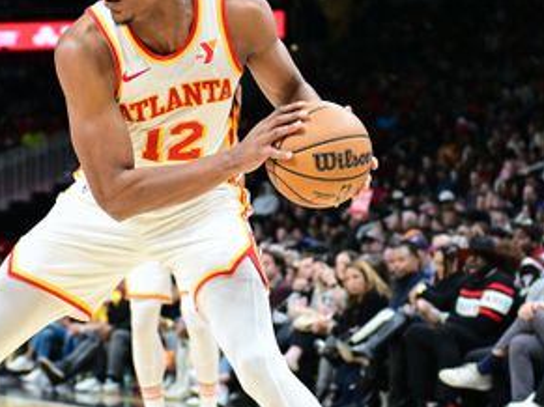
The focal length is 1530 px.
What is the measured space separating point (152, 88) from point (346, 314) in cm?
731

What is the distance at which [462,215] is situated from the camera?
54.9 ft

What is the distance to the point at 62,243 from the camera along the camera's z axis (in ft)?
15.5

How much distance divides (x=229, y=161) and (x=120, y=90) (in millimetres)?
509

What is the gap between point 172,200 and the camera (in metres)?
4.26

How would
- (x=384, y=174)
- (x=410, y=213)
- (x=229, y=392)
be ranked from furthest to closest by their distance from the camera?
1. (x=384, y=174)
2. (x=410, y=213)
3. (x=229, y=392)

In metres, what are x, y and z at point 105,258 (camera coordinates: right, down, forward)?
(-0.52, 0.17, 4.72)

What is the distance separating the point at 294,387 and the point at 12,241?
2233 cm

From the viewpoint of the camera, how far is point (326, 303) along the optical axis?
12.1 meters

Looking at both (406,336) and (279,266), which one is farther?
(279,266)

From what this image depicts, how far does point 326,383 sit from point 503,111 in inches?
512

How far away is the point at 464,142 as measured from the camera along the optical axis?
23388 millimetres

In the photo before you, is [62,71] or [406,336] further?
[406,336]

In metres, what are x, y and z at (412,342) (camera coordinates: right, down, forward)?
(0.95, 0.96, 10.65)

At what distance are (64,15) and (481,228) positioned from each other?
64.1 ft

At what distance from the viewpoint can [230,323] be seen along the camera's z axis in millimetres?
4433

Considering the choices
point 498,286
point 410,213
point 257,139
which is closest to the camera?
point 257,139

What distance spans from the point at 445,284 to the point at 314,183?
21.8 ft

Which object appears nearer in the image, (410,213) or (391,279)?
(391,279)

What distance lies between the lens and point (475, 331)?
1043cm

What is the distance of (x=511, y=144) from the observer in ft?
71.6

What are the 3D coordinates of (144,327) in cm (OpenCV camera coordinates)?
(-70, 69, 842)

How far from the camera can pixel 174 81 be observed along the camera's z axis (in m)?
4.52
